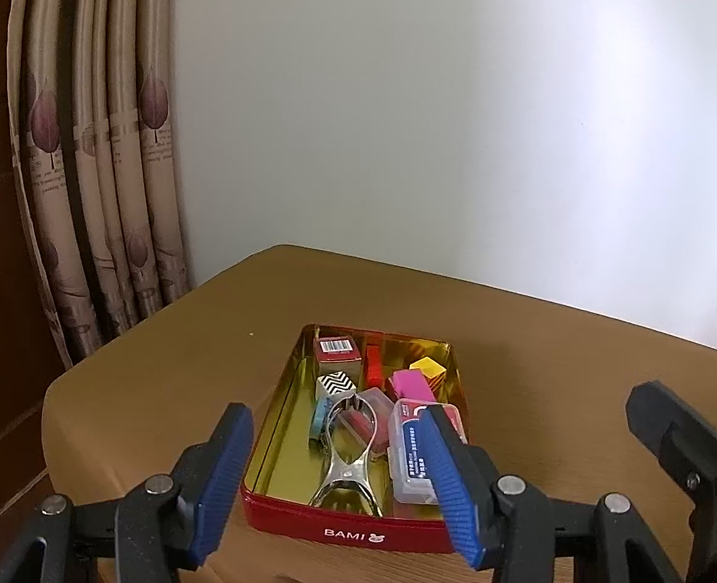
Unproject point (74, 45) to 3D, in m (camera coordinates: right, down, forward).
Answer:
(-0.594, -0.539, 0.507)

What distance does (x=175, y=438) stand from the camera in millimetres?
335

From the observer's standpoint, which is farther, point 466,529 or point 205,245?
point 205,245

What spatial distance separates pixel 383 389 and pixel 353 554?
191mm

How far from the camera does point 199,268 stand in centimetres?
102.9

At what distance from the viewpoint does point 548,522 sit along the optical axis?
0.06 metres

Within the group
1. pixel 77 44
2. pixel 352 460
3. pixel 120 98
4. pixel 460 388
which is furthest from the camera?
pixel 120 98

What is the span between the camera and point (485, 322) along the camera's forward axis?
1.915ft

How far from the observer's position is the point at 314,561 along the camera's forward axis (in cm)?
24.0

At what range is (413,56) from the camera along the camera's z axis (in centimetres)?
58.8

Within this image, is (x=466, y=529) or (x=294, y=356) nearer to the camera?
(x=466, y=529)

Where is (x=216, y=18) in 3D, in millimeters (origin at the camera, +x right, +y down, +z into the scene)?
(-324, -655, 681)

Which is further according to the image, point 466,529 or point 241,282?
point 241,282

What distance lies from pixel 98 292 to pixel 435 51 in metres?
0.93

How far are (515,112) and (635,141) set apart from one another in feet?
0.74

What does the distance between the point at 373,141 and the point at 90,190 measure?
2.072ft

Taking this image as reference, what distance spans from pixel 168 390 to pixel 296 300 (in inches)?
10.53

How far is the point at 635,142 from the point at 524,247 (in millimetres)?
300

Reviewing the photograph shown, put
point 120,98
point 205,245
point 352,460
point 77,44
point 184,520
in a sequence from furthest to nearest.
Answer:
point 205,245
point 120,98
point 77,44
point 352,460
point 184,520

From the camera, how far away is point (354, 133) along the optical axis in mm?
698

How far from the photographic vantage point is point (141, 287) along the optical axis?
89.9 cm

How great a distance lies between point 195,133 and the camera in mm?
842

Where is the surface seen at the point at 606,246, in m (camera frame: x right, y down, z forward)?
(0.456, -0.085, 0.584)
